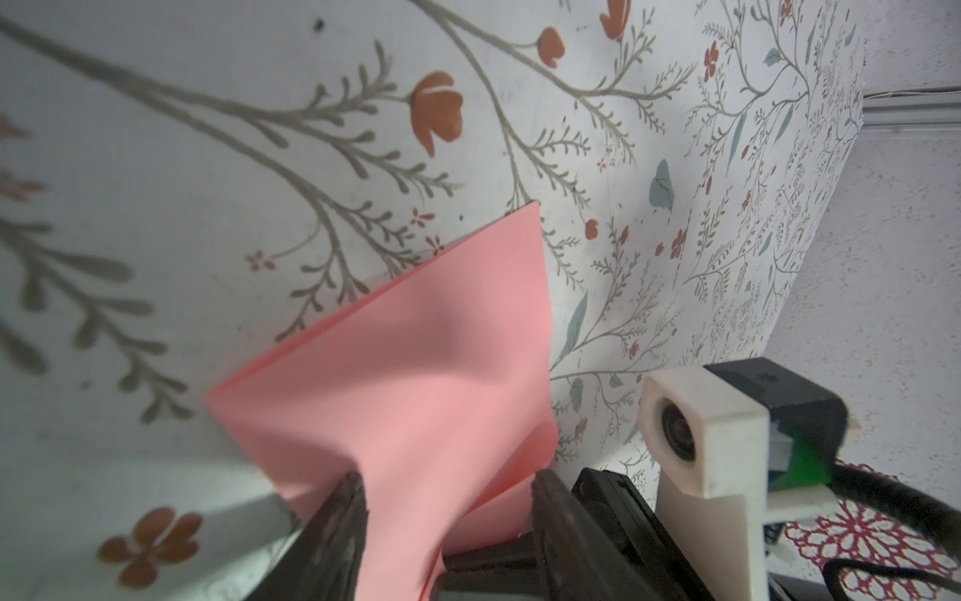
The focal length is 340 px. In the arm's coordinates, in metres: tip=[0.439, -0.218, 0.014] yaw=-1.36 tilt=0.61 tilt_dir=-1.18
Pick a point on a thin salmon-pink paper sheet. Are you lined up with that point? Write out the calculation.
Thin salmon-pink paper sheet: pixel (405, 393)
Spot straight below the gripper: (418, 451)
Offset right in the image ≈ -0.004 m
Offset up in the image ≈ 0.022 m
Image right, in the arm's axes = (cos(yaw), sin(yaw)) = (cos(-1.36), sin(-1.36)) = (0.209, -0.978)
Image up, in the arm's axes = (-sin(yaw), cos(yaw)) = (0.978, 0.209)
Move = offset right × image right + offset up × image up = -0.004 × (0.209, -0.978) + 0.022 × (0.978, 0.209) = (0.021, 0.009) m
New position = tip + move = (0.439, -0.218) + (0.021, 0.009) = (0.460, -0.209) m
Distance to move = √(0.021² + 0.009²) = 0.023 m
Lined up (within 0.02 m)? 0.023 ≥ 0.02, so no
